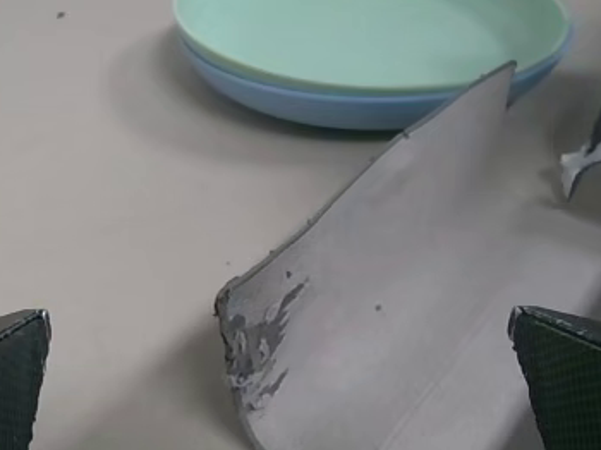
Q: closer to camera: the spot at column 273, row 78 or the spot at column 157, row 430? Reply in plain English.
A: It looks like the spot at column 157, row 430 is nearer.
Q: The spot at column 505, row 14 to the spot at column 443, row 260, how far? Use centimeters. Reply in plain English.
A: Looks like 20 cm.
Q: Can you tell how much farther the camera is from the spot at column 505, row 14 than from the spot at column 55, row 253? Use centimeters. Reply in plain English.
A: Roughly 14 cm.
Q: How far apart, point to point, are the spot at column 55, row 253 and the spot at column 157, row 430? Use centimeters. Reply in plain English.
A: Looks like 9 cm.
